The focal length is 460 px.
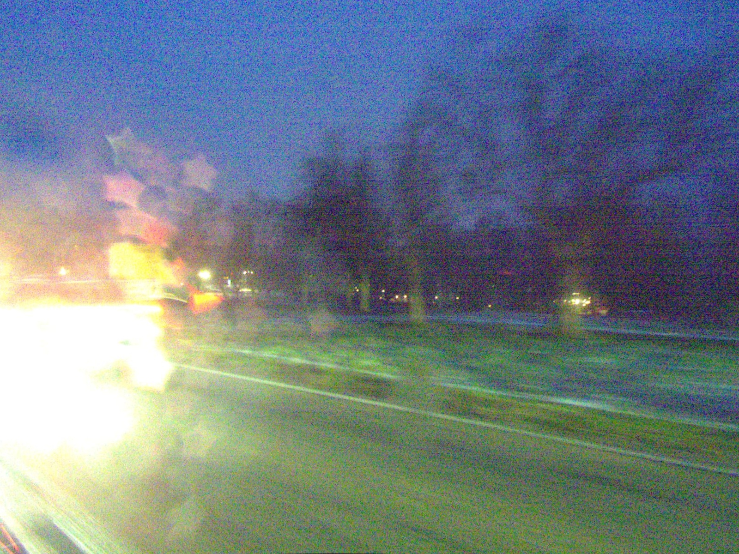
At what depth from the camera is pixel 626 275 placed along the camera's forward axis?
30.2 meters

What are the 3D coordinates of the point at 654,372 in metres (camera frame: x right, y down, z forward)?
(4.53, 1.49, 7.68)

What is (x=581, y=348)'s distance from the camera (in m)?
10.8

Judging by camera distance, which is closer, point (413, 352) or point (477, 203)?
point (413, 352)

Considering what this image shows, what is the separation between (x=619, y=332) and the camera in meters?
15.7

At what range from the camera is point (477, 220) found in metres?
14.0

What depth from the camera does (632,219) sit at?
13.8m

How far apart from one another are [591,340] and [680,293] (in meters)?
58.9

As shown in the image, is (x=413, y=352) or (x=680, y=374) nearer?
(x=680, y=374)

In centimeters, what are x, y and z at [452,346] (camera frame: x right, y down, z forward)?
(193, 158, 1097)

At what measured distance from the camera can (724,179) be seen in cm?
2284

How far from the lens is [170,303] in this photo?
6.49 meters

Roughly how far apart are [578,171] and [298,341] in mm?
8298

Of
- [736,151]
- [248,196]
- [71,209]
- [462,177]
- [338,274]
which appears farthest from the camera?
[248,196]

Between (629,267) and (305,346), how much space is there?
2617cm

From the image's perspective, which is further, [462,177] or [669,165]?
[462,177]

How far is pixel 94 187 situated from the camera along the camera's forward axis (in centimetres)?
1311

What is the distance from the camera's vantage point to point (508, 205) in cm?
1307

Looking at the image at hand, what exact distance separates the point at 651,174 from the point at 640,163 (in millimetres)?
387

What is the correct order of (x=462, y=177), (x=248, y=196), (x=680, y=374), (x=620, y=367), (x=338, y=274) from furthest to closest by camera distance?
(x=248, y=196)
(x=338, y=274)
(x=462, y=177)
(x=620, y=367)
(x=680, y=374)

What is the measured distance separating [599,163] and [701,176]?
14.2 ft

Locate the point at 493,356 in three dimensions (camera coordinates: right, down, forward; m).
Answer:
(2.50, 1.57, 9.60)

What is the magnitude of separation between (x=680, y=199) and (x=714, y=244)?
11.8m
